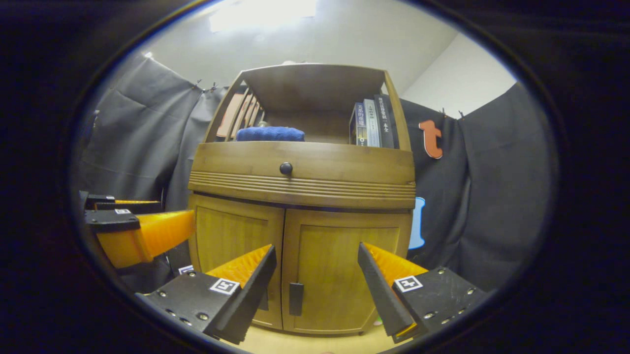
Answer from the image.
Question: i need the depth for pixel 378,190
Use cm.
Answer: 31.6 cm

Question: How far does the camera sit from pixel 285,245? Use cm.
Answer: 31.0 cm

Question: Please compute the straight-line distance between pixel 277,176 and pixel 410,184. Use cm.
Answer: 29.6 cm

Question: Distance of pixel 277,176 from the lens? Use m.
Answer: 0.321 m

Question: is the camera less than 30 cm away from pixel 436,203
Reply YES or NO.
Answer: NO

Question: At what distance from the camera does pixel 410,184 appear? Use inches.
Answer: 12.5 in

